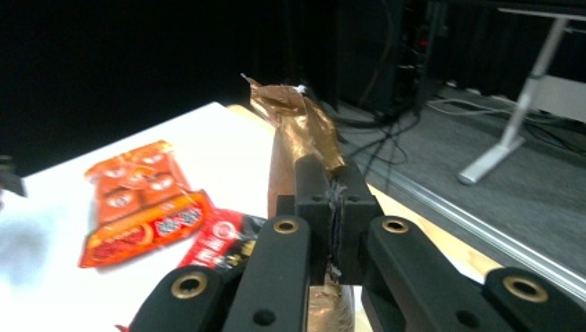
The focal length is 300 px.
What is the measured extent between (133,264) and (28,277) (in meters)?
0.143

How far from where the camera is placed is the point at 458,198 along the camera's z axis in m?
1.286

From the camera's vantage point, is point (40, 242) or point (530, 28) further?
point (530, 28)

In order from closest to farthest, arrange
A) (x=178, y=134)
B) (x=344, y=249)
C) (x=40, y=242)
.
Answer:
(x=344, y=249), (x=40, y=242), (x=178, y=134)

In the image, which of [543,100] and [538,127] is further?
[538,127]

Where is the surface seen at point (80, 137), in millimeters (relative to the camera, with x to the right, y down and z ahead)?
(-830, -109, 1172)

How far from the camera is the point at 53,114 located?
107.9 centimetres

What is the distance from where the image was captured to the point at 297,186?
87mm

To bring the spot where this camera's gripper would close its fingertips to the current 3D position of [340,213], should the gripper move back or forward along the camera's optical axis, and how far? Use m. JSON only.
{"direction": "back", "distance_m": 0.031}

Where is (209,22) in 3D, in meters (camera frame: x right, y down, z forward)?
(-0.372, -0.639, 1.341)

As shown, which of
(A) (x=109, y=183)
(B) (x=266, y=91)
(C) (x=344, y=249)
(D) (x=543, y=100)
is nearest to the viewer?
(C) (x=344, y=249)

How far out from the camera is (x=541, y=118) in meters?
1.676

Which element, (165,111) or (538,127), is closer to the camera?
(165,111)

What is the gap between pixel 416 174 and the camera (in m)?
1.418

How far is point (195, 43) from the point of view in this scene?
133.9cm

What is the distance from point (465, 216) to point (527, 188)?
345mm

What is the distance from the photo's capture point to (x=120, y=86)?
1.200 meters

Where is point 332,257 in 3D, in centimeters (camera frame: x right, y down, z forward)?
(1.2, 2.7, 8.6)

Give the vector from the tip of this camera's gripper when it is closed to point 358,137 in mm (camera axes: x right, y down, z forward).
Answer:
(364, -163, 1581)

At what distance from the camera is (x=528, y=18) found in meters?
1.544

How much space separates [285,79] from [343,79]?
1.061ft

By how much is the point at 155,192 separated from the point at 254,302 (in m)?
0.494

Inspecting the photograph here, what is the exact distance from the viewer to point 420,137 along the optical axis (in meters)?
1.643

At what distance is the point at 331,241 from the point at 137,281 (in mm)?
395

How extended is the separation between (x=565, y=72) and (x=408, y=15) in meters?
0.745

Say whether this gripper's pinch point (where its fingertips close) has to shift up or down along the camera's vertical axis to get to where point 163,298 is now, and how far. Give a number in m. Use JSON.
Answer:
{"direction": "down", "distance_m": 0.017}

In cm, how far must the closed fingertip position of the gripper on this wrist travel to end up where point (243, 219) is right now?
32.6
